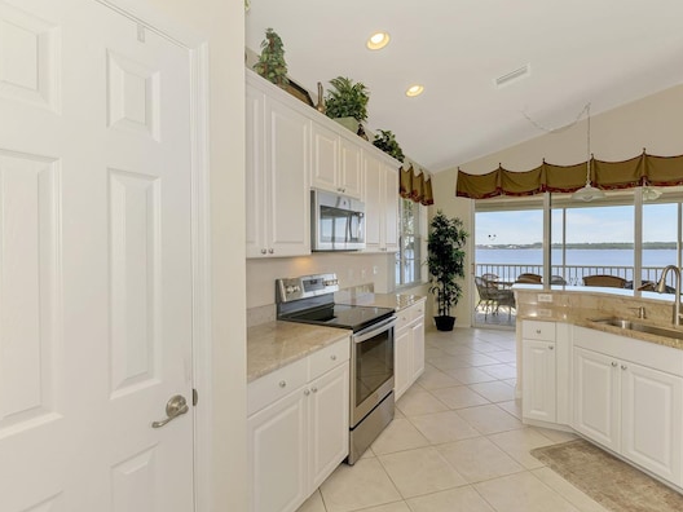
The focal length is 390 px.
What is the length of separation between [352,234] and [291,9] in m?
1.56

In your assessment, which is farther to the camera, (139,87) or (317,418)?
(317,418)

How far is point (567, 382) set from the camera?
2763 millimetres

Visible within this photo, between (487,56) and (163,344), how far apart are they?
3.39m

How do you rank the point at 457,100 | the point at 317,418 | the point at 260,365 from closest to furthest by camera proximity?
1. the point at 260,365
2. the point at 317,418
3. the point at 457,100

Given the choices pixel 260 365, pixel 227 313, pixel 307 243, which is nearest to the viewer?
pixel 227 313

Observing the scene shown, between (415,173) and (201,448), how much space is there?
5.20 metres

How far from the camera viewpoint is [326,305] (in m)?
3.22

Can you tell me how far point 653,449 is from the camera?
219cm

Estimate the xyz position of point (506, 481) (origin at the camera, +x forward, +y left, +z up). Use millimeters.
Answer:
(2307, -992, -1353)

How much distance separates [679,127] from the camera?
4931mm

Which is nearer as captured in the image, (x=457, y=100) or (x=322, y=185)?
(x=322, y=185)

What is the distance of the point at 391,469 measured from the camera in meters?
2.45

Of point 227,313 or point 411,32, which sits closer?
point 227,313

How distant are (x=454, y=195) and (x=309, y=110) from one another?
454 cm

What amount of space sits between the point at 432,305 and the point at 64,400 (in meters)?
5.98

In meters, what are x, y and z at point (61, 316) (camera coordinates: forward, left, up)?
(0.96, 0.68, -0.14)

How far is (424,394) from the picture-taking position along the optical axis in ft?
12.0

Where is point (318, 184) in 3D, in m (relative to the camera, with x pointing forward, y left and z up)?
(2.65, 0.15, 0.49)

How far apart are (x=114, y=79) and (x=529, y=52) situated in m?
3.48

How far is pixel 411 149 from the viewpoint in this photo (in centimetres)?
524

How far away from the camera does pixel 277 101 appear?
2.20 m

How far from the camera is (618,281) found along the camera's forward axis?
5.61 m
